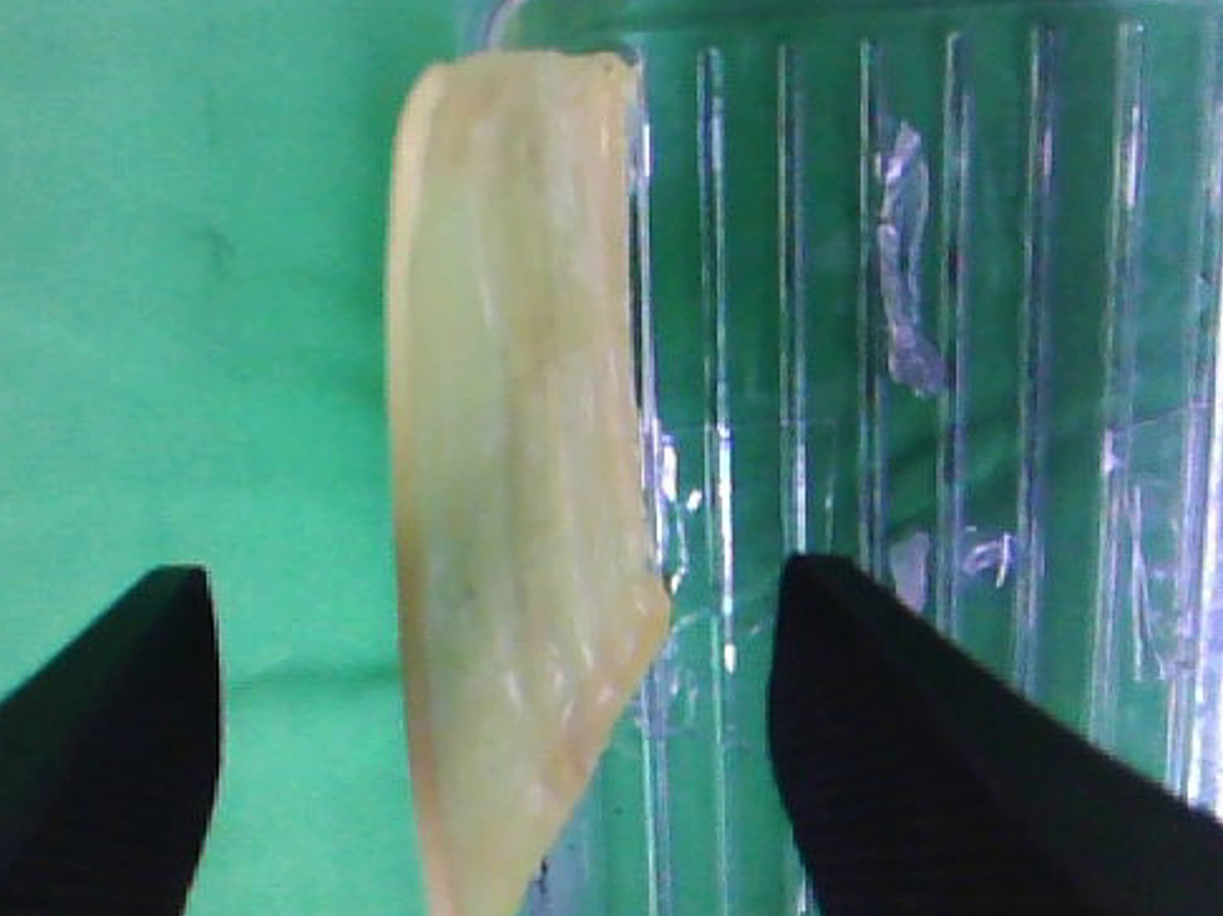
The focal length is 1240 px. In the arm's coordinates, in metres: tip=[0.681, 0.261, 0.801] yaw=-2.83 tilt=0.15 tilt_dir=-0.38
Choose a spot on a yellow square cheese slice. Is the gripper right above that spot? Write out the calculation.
Yellow square cheese slice: at (519, 406)
Spot straight below the gripper: (492, 623)
Error right in the picture: about 0.001 m
Error up in the picture: about 0.017 m
Picture right, in the arm's axes = (cos(yaw), sin(yaw)) = (cos(-2.83), sin(-2.83)) = (-0.952, -0.307)
Picture up, in the arm's axes = (-sin(yaw), cos(yaw)) = (0.307, -0.952)
Move = error right * picture right + error up * picture up = 0.001 * (-0.952, -0.307) + 0.017 * (0.307, -0.952) = (0.004, -0.016) m
Goal = tip + move = (0.681, 0.261) + (0.004, -0.016) = (0.685, 0.245) m
Distance to move = sqrt(0.004^2 + (-0.016)^2) = 0.016 m
Lined up (within 0.02 m)? 0.016 < 0.02, so yes
